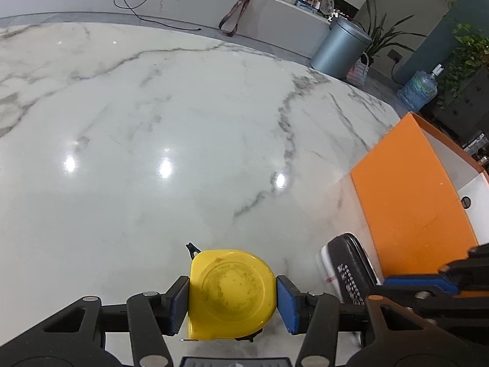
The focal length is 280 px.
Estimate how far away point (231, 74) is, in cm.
34.5
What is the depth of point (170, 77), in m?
0.296
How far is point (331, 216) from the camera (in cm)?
27.6
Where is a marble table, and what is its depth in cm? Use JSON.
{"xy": [124, 137], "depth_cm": 22.8}
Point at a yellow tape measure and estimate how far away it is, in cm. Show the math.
Position in the image: (232, 293)
Edge pixels: (231, 250), (231, 339)
Apparent size = 339 - 250 = 89 px
Physical size ≈ 4.9 cm
Distance from the camera = focal length × physical size / apparent size = 280 × 4.9 / 89 = 15.4 cm
